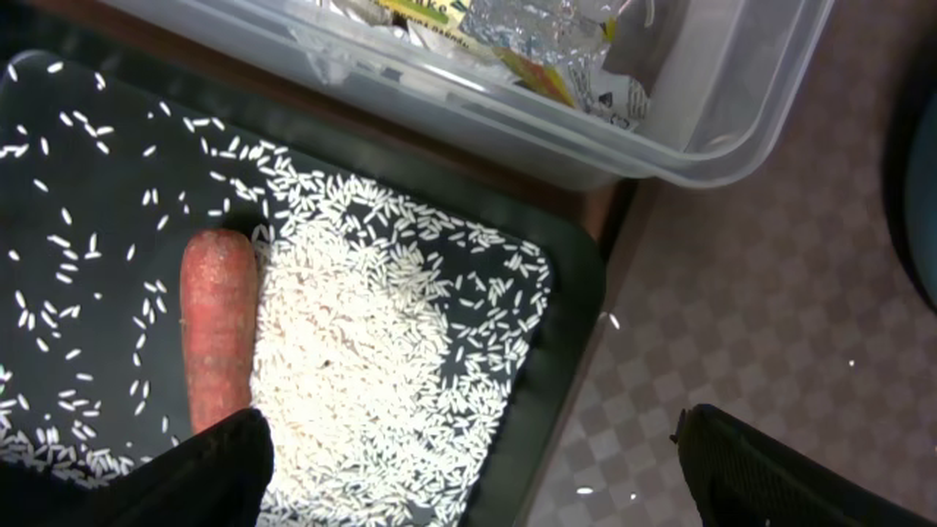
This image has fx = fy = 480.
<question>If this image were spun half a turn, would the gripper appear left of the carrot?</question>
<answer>Yes.</answer>
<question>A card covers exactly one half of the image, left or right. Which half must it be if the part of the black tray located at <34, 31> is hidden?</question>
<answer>Left.</answer>
